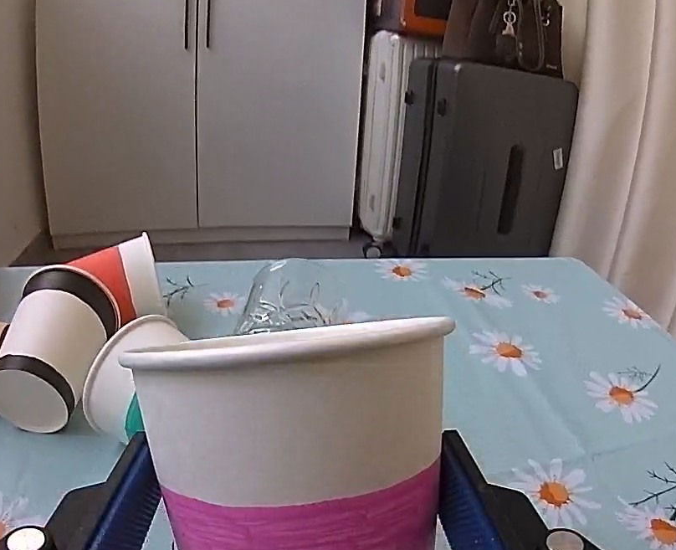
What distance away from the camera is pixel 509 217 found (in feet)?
4.09

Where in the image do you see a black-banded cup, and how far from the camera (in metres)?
(44, 348), 0.259 metres

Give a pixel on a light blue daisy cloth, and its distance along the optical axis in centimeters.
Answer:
(549, 388), 35.7 centimeters

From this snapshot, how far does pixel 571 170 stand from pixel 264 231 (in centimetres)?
97.7

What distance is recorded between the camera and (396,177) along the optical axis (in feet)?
4.71

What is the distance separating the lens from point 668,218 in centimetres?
93.8

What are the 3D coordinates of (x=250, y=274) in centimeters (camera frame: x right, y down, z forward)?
(-8.4, -0.1, 49.3)

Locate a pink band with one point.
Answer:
(297,531)

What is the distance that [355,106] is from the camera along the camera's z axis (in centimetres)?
157.8

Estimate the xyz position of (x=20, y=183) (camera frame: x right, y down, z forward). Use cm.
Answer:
(-94.3, -29.1, 132.7)

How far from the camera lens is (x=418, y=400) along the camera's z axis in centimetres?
8.9

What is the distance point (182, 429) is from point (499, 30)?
4.124 feet

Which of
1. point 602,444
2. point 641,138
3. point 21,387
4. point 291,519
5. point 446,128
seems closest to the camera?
point 291,519

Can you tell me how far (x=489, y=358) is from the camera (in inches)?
15.22

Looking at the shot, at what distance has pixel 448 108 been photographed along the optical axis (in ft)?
3.73

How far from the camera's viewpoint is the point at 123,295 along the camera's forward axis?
34.1 cm

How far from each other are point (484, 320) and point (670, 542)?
0.25m

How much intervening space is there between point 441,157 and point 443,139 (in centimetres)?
4.5

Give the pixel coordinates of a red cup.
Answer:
[118, 275]

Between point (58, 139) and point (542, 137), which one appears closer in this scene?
point (542, 137)

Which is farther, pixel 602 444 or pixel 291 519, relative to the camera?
pixel 602 444
